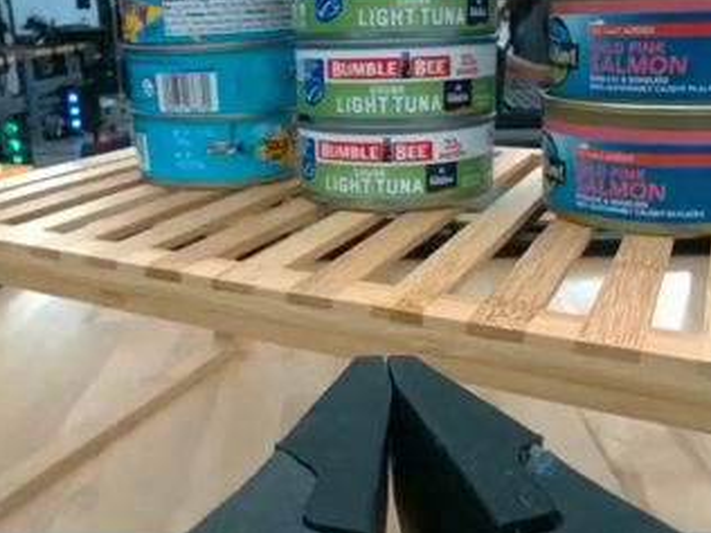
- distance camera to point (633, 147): 252 mm
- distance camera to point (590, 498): 66 mm
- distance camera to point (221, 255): 254 mm
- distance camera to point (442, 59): 282 mm
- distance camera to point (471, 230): 270 mm
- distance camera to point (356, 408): 86 mm
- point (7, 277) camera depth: 272 mm
